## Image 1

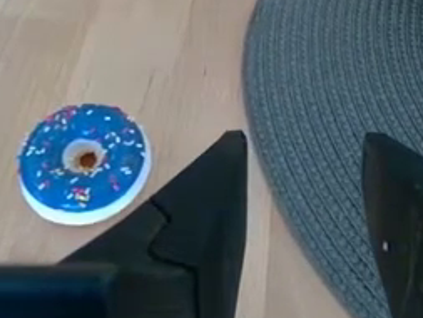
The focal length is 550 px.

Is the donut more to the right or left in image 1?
left
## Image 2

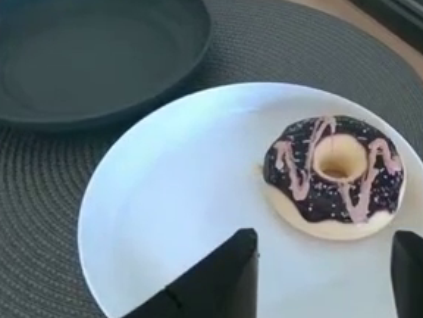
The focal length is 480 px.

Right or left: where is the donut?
right
